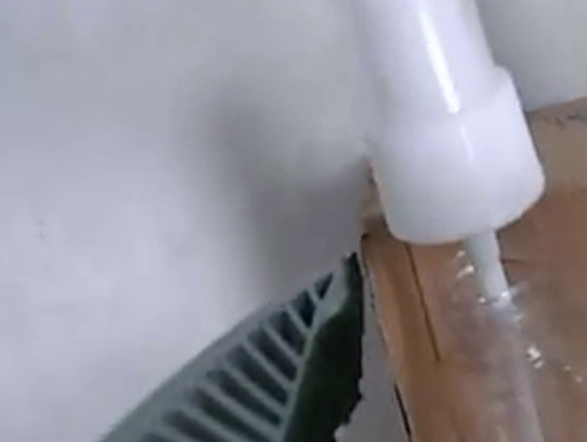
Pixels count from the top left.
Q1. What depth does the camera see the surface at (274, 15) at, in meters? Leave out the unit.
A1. 0.172

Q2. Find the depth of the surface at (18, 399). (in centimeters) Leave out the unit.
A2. 19.6

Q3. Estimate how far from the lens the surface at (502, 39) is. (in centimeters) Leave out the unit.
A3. 16.8

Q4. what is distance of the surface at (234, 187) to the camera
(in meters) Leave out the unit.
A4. 0.181

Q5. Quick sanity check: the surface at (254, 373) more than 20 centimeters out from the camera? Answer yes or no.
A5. No

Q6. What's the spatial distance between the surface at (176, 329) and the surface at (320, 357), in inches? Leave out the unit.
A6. 3.2

